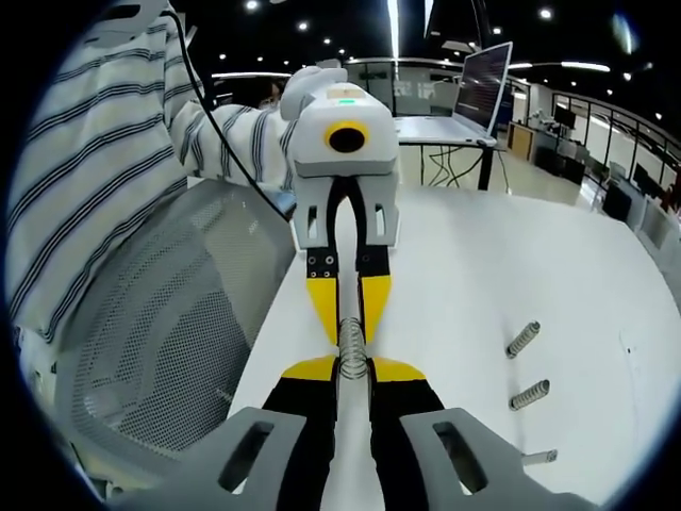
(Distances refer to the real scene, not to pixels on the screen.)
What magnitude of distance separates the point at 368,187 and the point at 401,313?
15.6 centimetres

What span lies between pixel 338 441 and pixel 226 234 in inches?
11.65

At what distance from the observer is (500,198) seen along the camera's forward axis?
1.517 ft

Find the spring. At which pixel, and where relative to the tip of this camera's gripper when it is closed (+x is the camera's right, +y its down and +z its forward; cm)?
(351, 347), offset (-0.3, -0.7, 0.7)

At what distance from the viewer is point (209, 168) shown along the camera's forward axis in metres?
0.260

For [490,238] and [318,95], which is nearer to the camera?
[318,95]

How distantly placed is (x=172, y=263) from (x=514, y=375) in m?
0.410

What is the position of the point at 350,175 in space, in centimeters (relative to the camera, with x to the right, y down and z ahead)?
(0.1, -6.6, 16.7)

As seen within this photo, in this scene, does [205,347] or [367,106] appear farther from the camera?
[205,347]

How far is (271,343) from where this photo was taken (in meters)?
0.240

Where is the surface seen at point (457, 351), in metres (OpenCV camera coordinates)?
(0.116, 0.099, 0.209)

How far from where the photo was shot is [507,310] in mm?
236

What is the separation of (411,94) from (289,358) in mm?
6152

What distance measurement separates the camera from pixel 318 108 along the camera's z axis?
11.2cm

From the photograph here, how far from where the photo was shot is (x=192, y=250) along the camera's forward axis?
239 mm

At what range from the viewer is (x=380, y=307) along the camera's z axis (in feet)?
0.485

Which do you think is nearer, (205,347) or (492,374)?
(492,374)

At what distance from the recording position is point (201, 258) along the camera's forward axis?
0.819 ft
